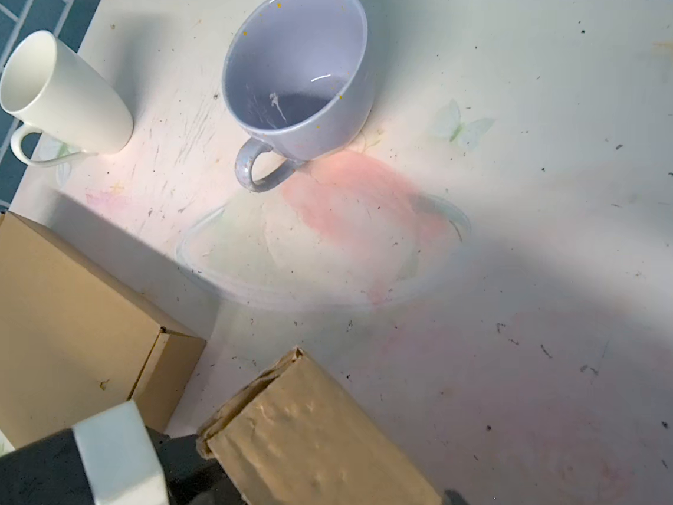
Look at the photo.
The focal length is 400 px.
Who's farther from the camera here, the worktop at pixel [603, 222] or pixel [428, 83]?
[A] pixel [428, 83]
[B] the worktop at pixel [603, 222]
Answer: [A]
How far away does pixel [258, 35] sit from the point where this was shot?
[A] 0.338 m
[B] 0.728 m
Answer: [A]
If I'm looking through this camera, how far away is pixel [632, 457]?
[A] 0.139 m
[B] 0.233 m
[C] 0.391 m
Answer: [B]
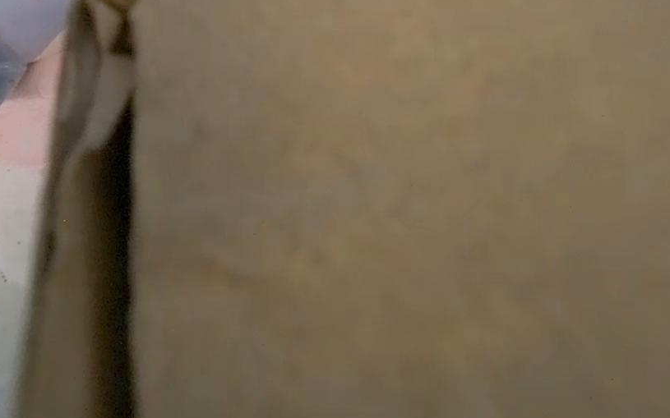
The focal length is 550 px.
How far away does pixel [1, 135] sit from the point where this was shot?
[A] 0.335 m
[B] 0.198 m
[C] 0.566 m
[D] 0.958 m
Answer: [B]
If I'm looking through this camera, how far away is pixel [26, 113]?
[A] 0.203 m
[B] 0.091 m
[C] 0.303 m
[D] 0.136 m
Answer: [A]
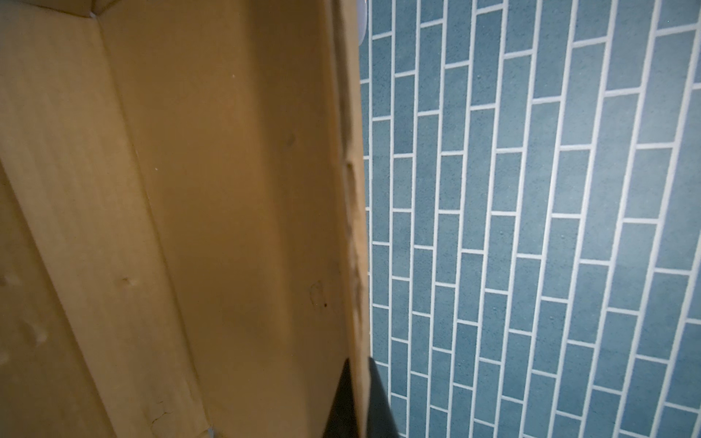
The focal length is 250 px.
How far away does pixel [488, 78] sit from the point where this was shot?
[A] 0.694 m
[B] 0.378 m
Answer: [B]
If I'm looking through this camera, how far away is the paper box at pixel [190, 190]?
[A] 0.069 m
[B] 0.270 m
[C] 0.137 m
[D] 0.035 m
Answer: [C]
